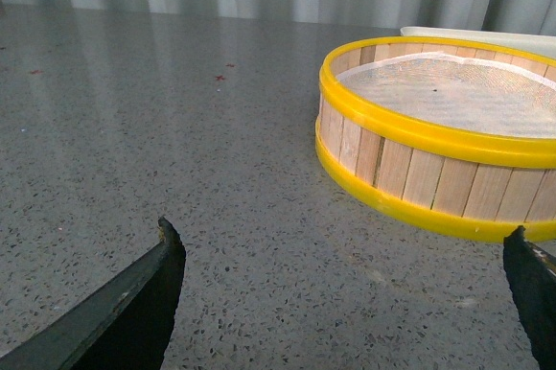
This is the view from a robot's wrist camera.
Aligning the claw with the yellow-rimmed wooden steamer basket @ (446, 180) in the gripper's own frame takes 6.7 centimetres right and 4.4 centimetres down.
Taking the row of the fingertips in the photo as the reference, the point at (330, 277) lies below it.
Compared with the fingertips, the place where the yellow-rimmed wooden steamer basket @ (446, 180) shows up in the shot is higher.
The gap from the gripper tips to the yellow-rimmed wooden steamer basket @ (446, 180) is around 12.7 centimetres.
